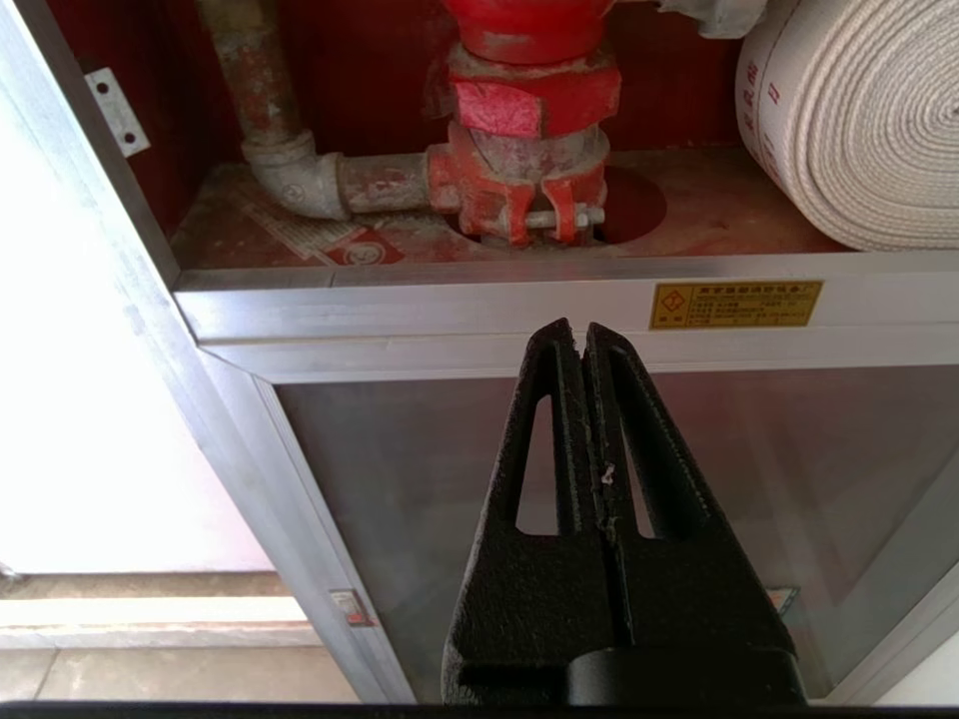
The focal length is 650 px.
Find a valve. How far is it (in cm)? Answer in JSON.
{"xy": [532, 90], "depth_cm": 32.3}
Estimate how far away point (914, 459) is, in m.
0.469
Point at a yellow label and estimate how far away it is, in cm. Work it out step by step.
Location: (735, 304)
Endpoints: (653, 307), (817, 302)
Apparent span = sqrt((817 - 653)**2 + (307 - 302)**2) = 164 px
Physical span ~ 9.1 cm
Depth = focal length * physical span / apparent span = 650 * 9.1 / 164 = 36.1 cm
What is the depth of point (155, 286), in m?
0.351
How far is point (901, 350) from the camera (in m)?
0.386
